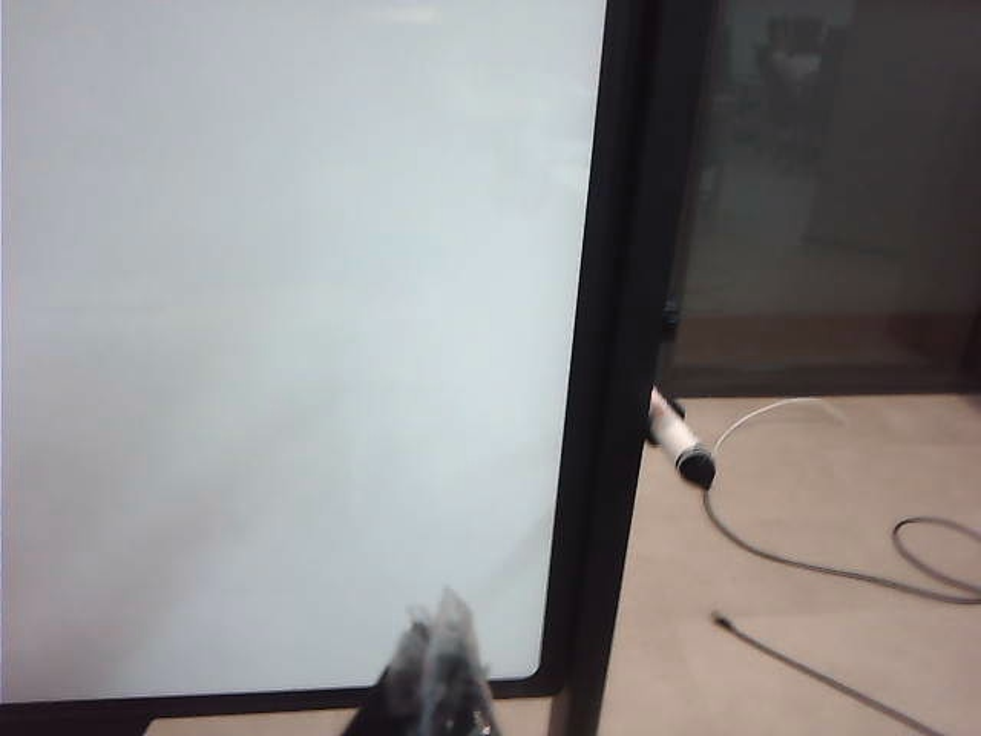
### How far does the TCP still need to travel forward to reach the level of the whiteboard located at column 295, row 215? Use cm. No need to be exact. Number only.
21

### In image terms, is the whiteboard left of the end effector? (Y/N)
Y

